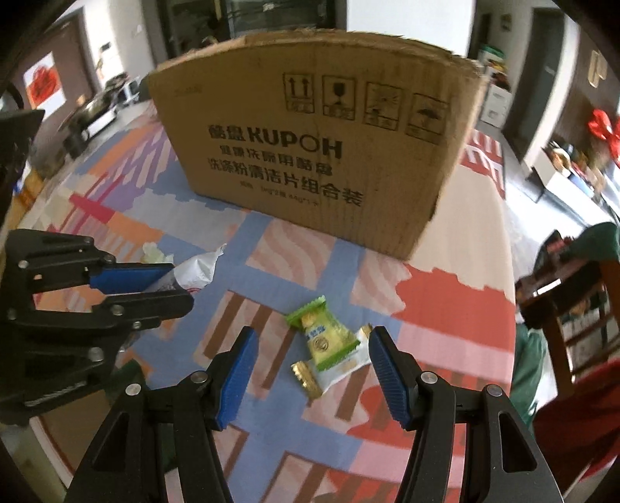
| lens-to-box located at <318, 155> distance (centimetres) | 13 |
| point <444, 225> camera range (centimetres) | 20 |
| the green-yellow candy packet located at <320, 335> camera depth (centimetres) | 14 |
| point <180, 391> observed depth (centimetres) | 6 |
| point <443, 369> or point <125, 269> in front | point <125, 269> |
